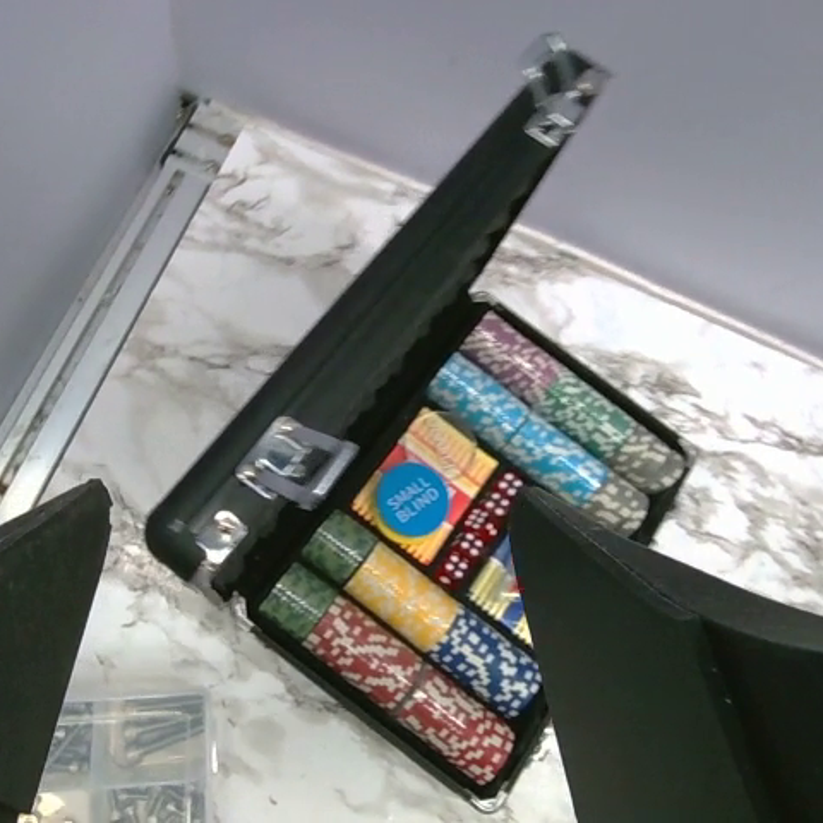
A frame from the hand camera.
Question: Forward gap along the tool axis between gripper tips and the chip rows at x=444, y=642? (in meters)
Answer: The forward distance from the fingertips along the gripper's pointing direction to the chip rows at x=444, y=642 is 0.081 m.

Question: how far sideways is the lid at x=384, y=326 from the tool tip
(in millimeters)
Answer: The arm's lateral step to align the jaws with the lid at x=384, y=326 is 24 mm right.

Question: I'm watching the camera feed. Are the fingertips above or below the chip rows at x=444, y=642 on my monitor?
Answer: The fingertips appear above the chip rows at x=444, y=642 in the 2D image.

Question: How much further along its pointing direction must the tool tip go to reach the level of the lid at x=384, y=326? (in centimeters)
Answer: In the pointing direction, the distance still to close between the jaws and the lid at x=384, y=326 is 10.9 cm.

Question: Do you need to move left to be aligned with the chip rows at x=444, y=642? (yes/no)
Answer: no

